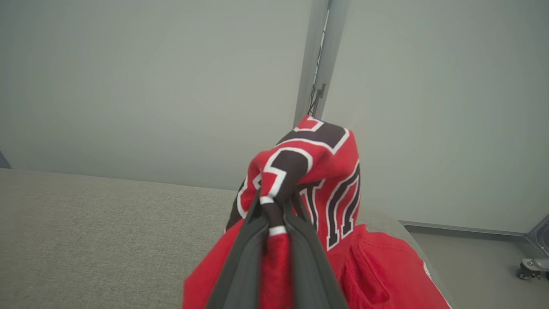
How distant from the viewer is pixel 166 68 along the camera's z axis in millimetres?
508

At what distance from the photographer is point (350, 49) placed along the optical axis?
486 millimetres

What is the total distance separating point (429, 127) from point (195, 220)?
63.0cm

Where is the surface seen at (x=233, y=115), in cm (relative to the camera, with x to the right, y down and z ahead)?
(-10.9, -15.1, 56.6)

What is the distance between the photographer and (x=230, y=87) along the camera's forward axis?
530 mm

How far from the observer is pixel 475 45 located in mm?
456

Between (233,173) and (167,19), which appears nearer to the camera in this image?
(167,19)

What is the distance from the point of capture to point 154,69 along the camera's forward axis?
509 millimetres

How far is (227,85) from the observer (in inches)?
20.76

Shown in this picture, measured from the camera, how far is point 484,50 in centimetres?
45.9

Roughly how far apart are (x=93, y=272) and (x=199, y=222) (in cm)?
12.6

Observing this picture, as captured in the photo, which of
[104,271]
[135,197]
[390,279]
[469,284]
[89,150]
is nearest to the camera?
[390,279]

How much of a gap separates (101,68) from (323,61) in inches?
21.38

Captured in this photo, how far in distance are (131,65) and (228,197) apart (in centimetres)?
42.8

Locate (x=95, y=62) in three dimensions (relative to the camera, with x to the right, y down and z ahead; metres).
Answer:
(-0.439, -0.268, 0.501)

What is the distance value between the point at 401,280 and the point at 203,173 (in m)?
0.584

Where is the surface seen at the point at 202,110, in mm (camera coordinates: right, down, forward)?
(-191, -164, 558)

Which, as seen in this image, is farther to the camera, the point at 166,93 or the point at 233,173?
the point at 233,173

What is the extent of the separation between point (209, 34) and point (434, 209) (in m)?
0.883

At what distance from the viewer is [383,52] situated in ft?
1.588

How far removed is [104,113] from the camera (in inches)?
22.31

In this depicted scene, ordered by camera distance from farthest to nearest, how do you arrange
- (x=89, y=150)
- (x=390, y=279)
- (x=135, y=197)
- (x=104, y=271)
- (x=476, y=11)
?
(x=89, y=150)
(x=476, y=11)
(x=135, y=197)
(x=104, y=271)
(x=390, y=279)
